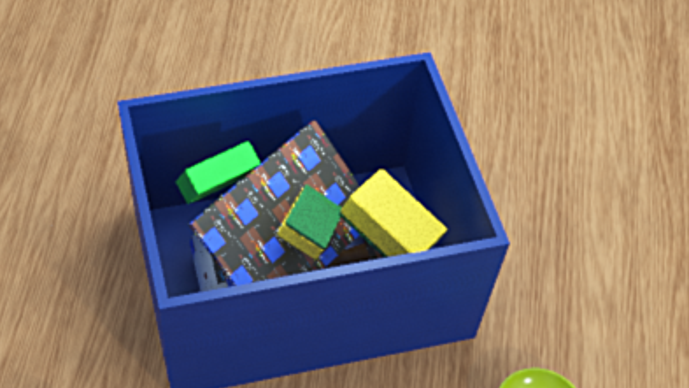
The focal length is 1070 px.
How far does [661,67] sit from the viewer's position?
1.712 metres

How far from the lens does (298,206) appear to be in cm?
128.6

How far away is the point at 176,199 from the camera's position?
1473 mm

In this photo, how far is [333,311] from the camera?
4.072ft

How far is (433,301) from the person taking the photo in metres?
1.285

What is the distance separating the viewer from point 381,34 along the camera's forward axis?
67.43 inches

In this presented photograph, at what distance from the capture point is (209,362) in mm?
1262

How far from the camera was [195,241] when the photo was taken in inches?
54.67

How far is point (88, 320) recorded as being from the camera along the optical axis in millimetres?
1369

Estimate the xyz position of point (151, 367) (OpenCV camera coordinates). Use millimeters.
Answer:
(-244, 219, 1335)

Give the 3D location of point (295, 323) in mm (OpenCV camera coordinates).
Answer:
(-57, 151, 1241)
